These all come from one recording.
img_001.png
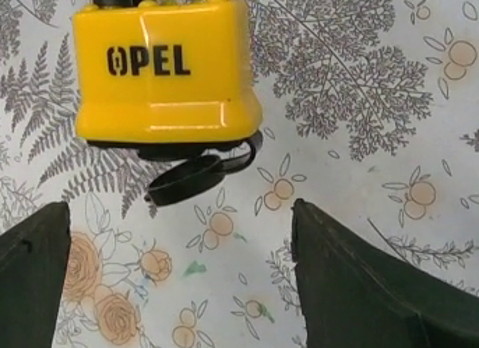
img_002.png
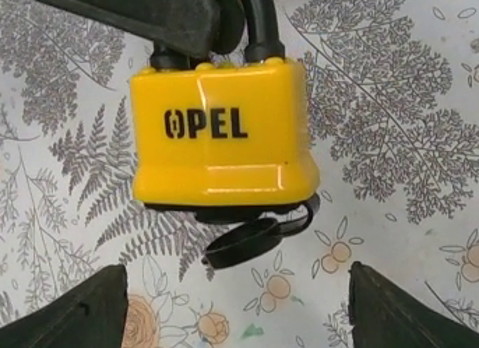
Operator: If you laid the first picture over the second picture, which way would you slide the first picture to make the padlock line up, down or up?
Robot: down
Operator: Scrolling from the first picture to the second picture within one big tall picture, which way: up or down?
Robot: up
